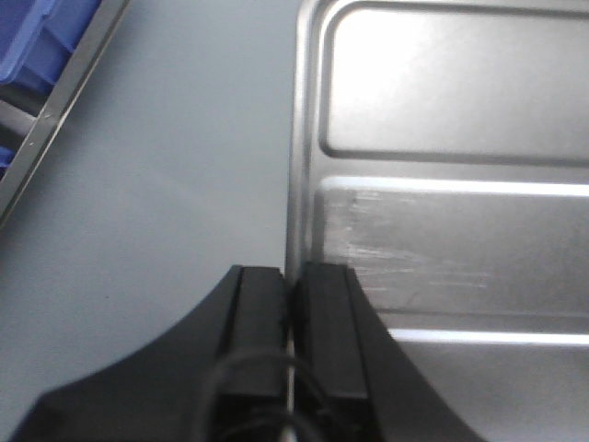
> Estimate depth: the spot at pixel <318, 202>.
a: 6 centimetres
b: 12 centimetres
b
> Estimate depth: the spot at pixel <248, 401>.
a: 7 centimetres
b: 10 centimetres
a
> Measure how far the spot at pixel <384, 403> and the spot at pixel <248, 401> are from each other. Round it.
2 centimetres
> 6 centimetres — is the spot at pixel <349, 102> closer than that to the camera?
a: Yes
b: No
b
